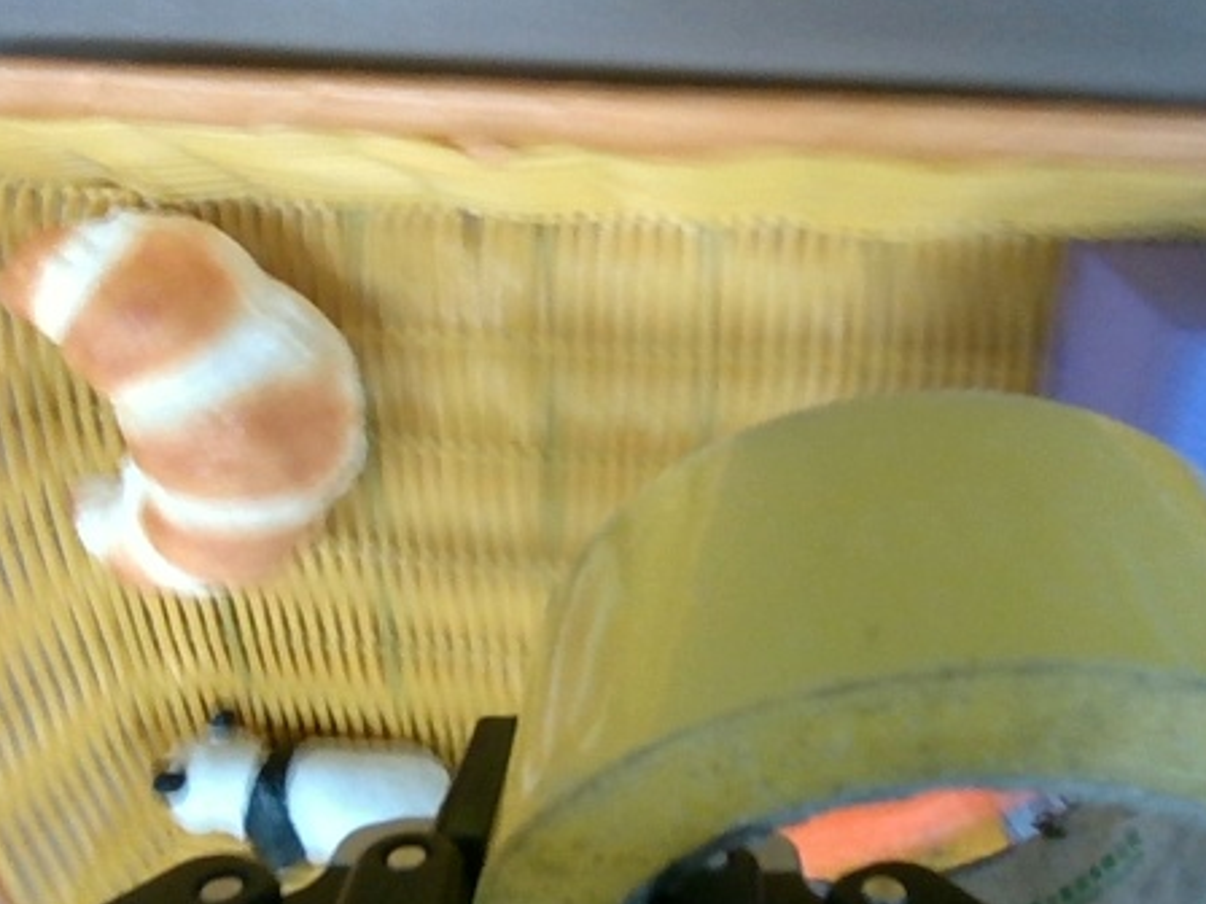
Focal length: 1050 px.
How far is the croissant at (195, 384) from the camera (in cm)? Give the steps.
Actual span ≈ 9.0 cm
Endpoints: (137, 213), (261, 577)
Apparent span = √((261 - 137)² + (577 - 213)²) = 385 px
Depth = focal length · actual span / apparent span = 1050 · 9.0 / 385 = 24.5 cm
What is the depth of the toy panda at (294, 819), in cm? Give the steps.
Actual span ≈ 3.7 cm
Endpoints: (287, 866), (308, 742)
Apparent span = √((308 - 287)² + (866 - 742)²) = 126 px
Depth = focal length · actual span / apparent span = 1050 · 3.7 / 126 = 30.8 cm
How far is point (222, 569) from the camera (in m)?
0.251
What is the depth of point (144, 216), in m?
0.232
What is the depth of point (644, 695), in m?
0.098
